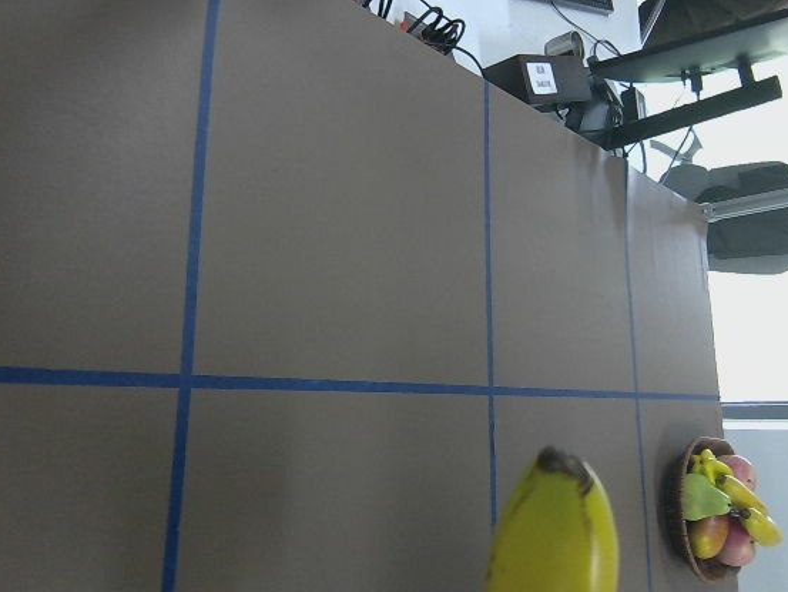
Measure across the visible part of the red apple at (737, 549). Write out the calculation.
Real span: about 5.9 cm
Opposite edges: (733, 565), (744, 529)
Span in the image = sqrt((744 - 733)^2 + (565 - 529)^2) = 38 px
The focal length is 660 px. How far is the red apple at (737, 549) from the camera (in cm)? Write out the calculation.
Distance from the camera = focal length * real span / span in the image = 660 * 5.9 / 38 = 102.5 cm
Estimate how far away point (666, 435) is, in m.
1.116
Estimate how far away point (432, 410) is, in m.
0.693
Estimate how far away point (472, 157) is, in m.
0.816
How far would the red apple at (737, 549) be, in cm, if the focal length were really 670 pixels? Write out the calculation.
Distance from the camera = focal length * real span / span in the image = 670 * 5.9 / 38 = 104.0 cm
